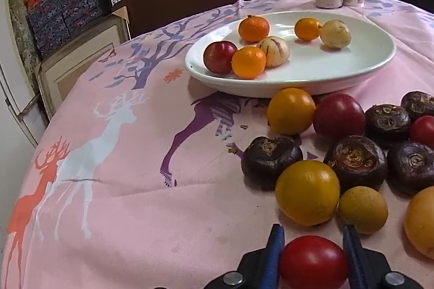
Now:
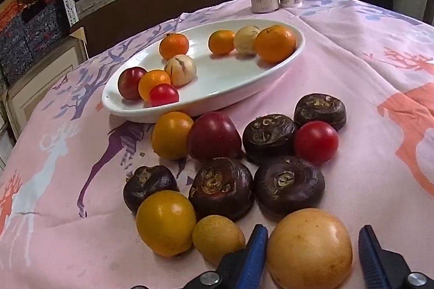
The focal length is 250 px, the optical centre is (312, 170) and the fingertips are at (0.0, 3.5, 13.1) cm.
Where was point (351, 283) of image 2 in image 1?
out of view
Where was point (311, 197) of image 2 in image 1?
out of view
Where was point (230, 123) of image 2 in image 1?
[359, 106]
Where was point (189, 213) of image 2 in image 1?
[336, 183]
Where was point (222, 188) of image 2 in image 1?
[364, 163]
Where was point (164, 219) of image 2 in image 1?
[320, 187]
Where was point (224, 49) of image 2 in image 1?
[311, 38]
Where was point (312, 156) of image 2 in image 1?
[428, 144]
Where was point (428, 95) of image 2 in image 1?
out of view
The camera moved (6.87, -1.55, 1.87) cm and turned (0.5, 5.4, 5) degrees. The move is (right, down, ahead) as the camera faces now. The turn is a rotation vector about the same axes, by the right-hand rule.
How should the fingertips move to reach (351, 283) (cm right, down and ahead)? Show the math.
Same point in image 1: out of view, so can't triangulate
Estimated depth ≈ 11.1 cm
Right of the camera ≈ 1.9 cm
Down from the camera ≈ 5.5 cm
Offset = (right, down, depth) − fingertips = (1.9, 5.5, 11.1) − (0.0, 3.5, 13.1) = (1.9, 2.0, -2.0) cm
If I closed now, would that point be between the fingertips? maybe
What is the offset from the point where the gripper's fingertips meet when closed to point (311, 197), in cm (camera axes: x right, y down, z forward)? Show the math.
Same point in image 1: out of view, so can't triangulate
Estimated depth ≈ 13.8 cm
Right of the camera = (x − centre x) × depth / focal length = (311 − 312) × 13.8 / 250 = -0.1 cm
Down from the camera = (y − centre y) × depth / focal length = (197 − 170) × 13.8 / 250 = 1.5 cm
Offset = (right, down, depth) − fingertips = (-0.1, 1.5, 13.8) − (0.0, 3.5, 13.1) = (-0.1, -2.0, 0.7) cm
If I closed now, would that point be between the fingertips? maybe
